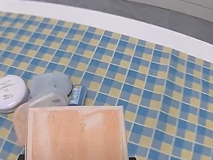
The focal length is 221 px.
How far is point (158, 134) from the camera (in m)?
0.268
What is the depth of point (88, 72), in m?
0.322
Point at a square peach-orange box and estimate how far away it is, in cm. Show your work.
Location: (75, 156)
Opposite edges: (25, 158), (127, 154)
Size in the image = √((127 − 25)² + (158 − 154)²) = 102 px
Physical size ≈ 4.9 cm
Depth = focal length × physical size ÷ size in the image = 221 × 4.9 ÷ 102 = 10.6 cm
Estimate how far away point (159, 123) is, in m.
0.275
